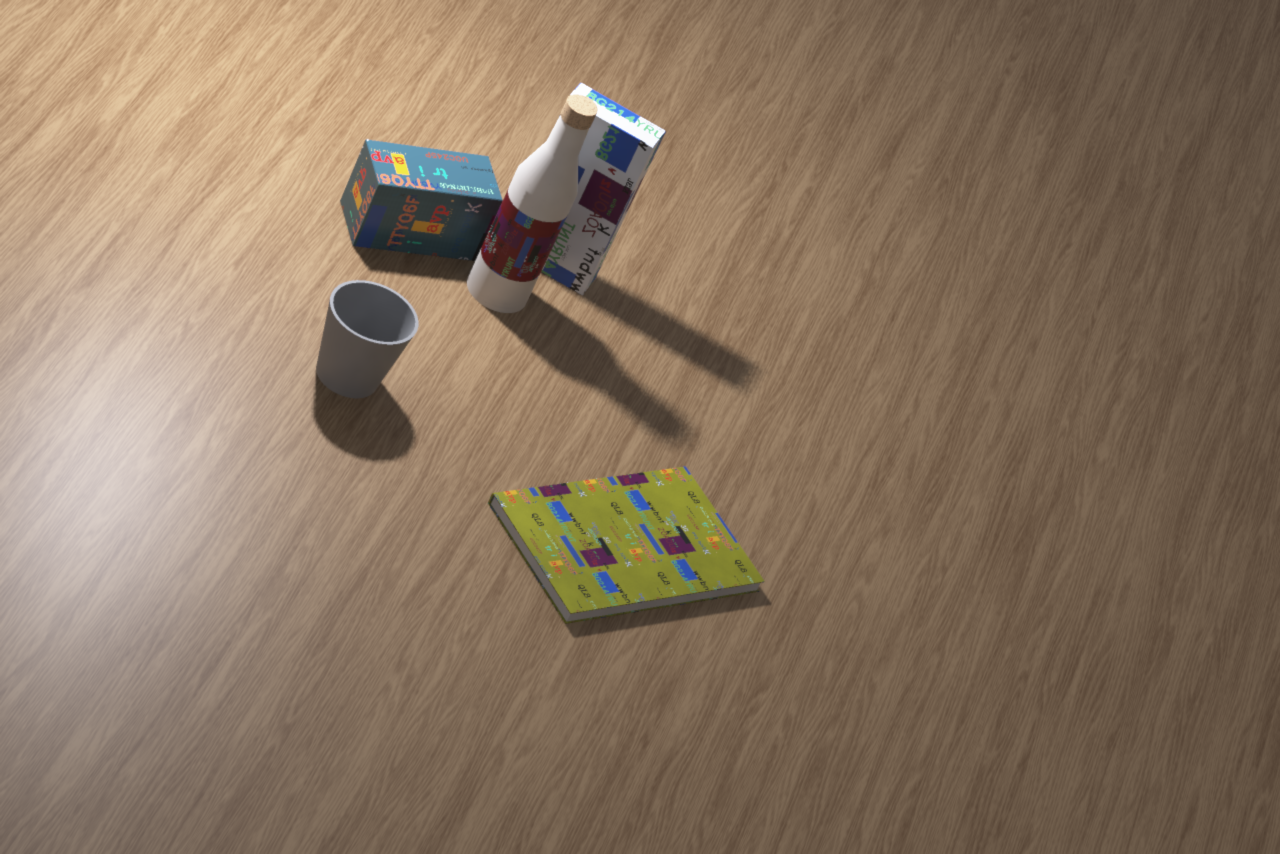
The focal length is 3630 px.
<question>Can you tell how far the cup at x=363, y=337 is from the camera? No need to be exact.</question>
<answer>roughly 10 feet</answer>
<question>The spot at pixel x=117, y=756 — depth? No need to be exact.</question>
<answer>roughly 9 feet</answer>
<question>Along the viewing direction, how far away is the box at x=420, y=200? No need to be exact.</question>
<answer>roughly 11 feet</answer>
